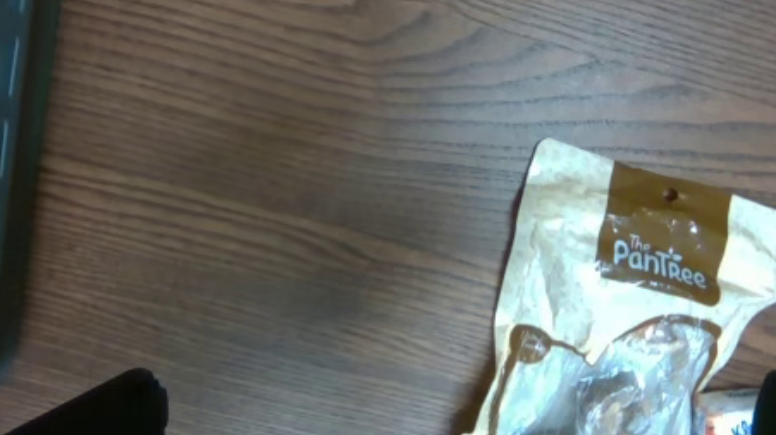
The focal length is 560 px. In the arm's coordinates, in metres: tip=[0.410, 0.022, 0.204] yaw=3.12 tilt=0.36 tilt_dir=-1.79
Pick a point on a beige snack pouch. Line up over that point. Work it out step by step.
Beige snack pouch: pixel (649, 262)
Going straight down, the gripper lands at: (420, 227)
Offset right in the picture ≈ 0.118 m
Offset up in the picture ≈ -0.014 m
Picture right, in the arm's axes = (cos(yaw), sin(yaw)) = (cos(3.12), sin(3.12)) = (-1.000, 0.022)
Picture up, in the arm's axes = (-sin(yaw), cos(yaw)) = (-0.022, -1.000)
Move = offset right * picture right + offset up * picture up = 0.118 * (-1.000, 0.022) + (-0.014) * (-0.022, -1.000) = (-0.118, 0.017) m
Target = tip + move = (0.410, 0.022) + (-0.118, 0.017) = (0.292, 0.039) m
Length of the move = sqrt((-0.118)^2 + 0.017^2) = 0.119 m
Lined up to begin with (within 0.02 m)? 0.119 >= 0.02, so no
